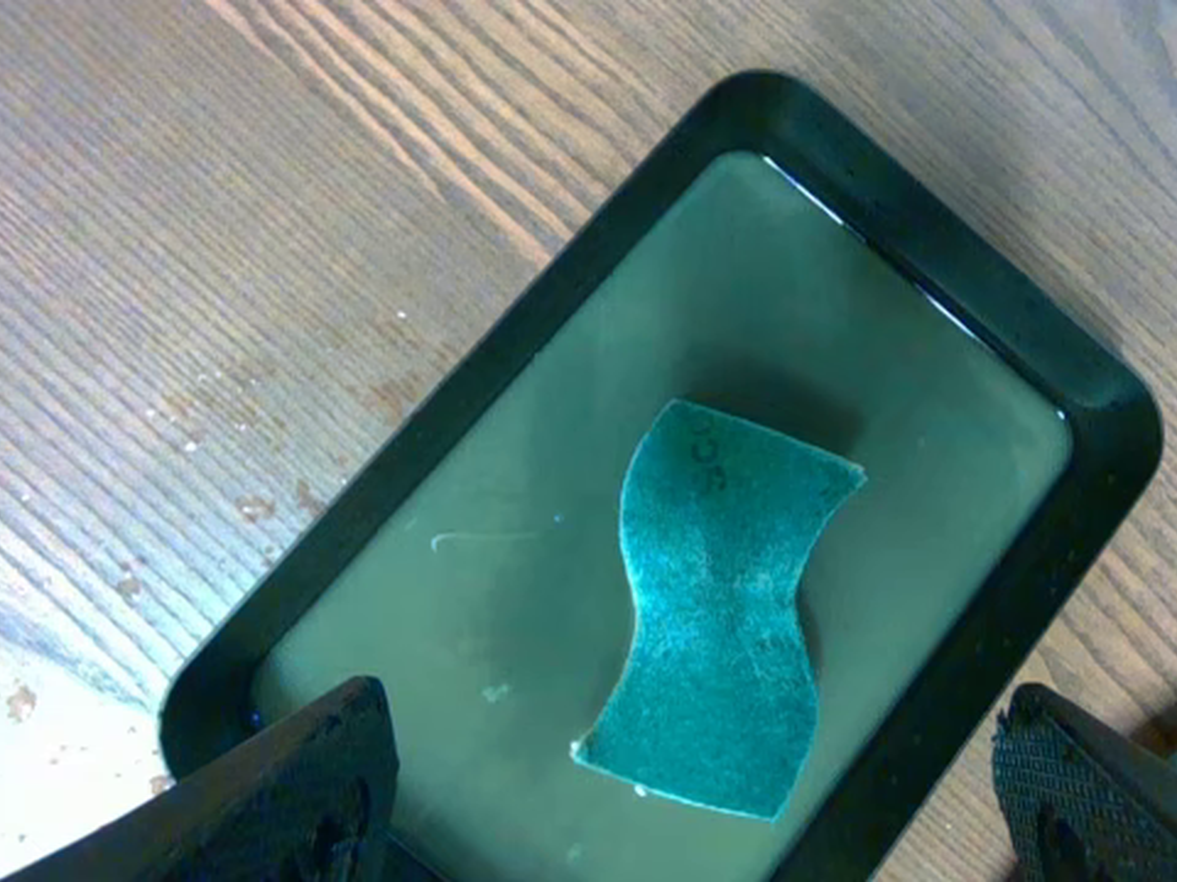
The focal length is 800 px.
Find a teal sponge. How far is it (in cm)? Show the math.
Pixel: (717, 611)
Edges: (681, 802), (755, 425)
Size in the image = sqrt((755 - 681)**2 + (802 - 425)**2) = 384 px
True size ~ 11.4 cm
Distance from the camera = focal length * true size / size in the image = 800 * 11.4 / 384 = 23.8 cm
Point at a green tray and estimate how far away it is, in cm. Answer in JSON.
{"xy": [1060, 390], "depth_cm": 28.7}
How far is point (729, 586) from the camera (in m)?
0.24
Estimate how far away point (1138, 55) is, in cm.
31.6
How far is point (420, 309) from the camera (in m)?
0.27
